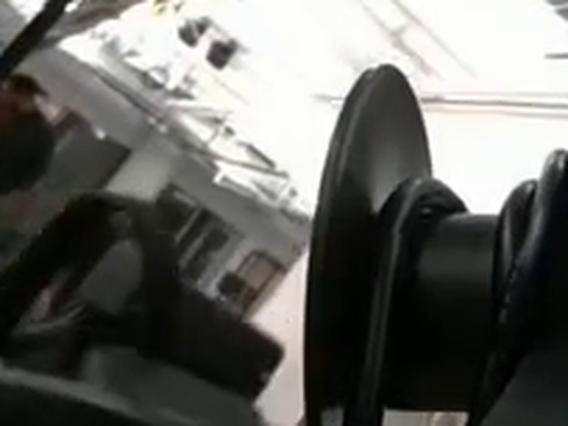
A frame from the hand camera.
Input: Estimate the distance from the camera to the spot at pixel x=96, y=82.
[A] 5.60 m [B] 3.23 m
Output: A
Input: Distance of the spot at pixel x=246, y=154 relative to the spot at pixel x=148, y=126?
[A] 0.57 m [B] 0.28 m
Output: A
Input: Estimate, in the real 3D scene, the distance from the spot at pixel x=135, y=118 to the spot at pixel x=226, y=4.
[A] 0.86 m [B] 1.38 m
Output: A
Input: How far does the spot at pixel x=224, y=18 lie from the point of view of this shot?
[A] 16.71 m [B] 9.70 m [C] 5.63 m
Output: C
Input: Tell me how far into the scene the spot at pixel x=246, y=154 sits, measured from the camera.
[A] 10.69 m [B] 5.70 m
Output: B
